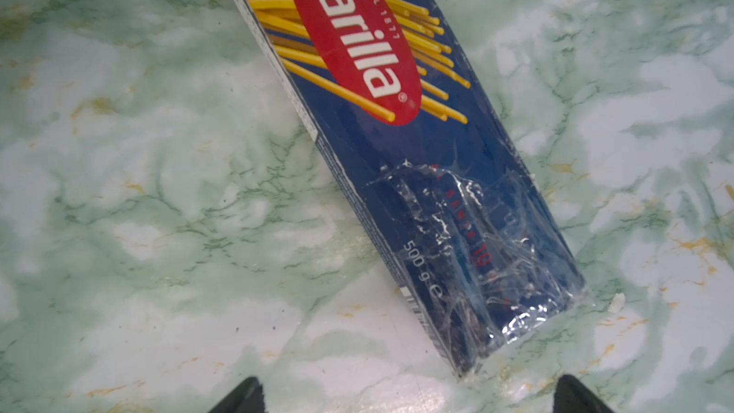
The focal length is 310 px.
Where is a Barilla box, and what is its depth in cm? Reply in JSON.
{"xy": [338, 8], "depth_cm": 11.8}
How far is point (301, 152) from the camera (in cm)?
15.7
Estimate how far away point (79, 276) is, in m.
0.151
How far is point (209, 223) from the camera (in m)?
0.154
